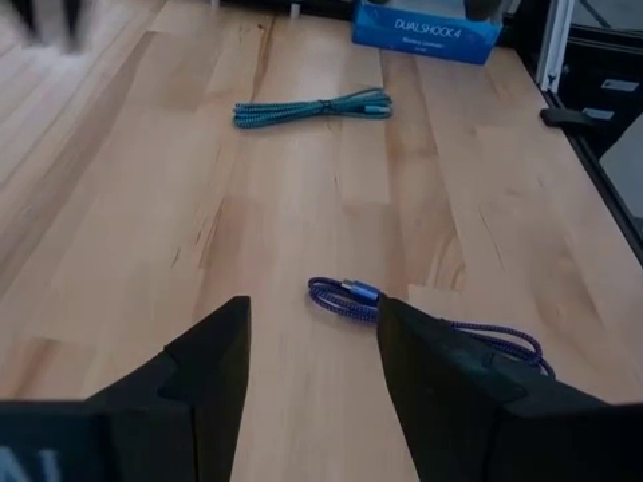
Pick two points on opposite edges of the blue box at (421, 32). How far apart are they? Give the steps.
Real span ≈ 17.8 cm
Edge pixels: (352, 32), (498, 32)
Apparent span = 498 - 352 = 146 px
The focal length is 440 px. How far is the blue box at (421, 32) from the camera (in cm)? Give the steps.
Distance = focal length · real span / apparent span = 440 · 17.8 / 146 = 53.6 cm
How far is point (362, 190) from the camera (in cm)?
36.8
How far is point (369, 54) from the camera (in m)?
0.54
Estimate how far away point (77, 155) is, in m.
0.35
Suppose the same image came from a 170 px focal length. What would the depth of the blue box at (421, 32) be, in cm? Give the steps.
Distance = focal length · real span / apparent span = 170 · 17.8 / 146 = 20.7 cm
